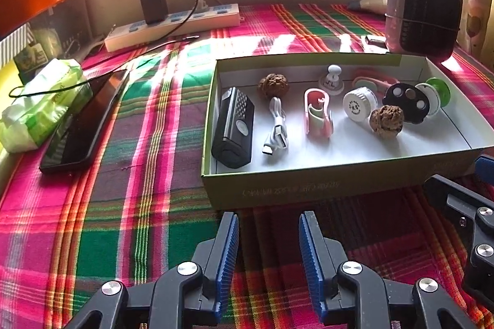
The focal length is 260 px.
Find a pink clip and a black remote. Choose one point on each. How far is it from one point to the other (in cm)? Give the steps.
Pink clip: at (317, 113), depth ~ 21.2 cm
Black remote: at (234, 127), depth ~ 17.8 cm
Difference in the image plane ~ 6.7 cm
Depth difference = 21.2 - 17.8 = 3.4 cm
Total distance = sqrt(difference in the image plane**2 + depth difference**2) = sqrt(6.7**2 + 3.4**2) = 7.5 cm
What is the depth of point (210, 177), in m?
0.138
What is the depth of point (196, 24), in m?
0.386
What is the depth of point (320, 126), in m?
0.206
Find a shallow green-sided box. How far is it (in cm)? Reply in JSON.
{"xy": [335, 186], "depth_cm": 15.5}
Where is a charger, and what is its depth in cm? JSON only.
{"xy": [154, 4], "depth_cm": 36.4}
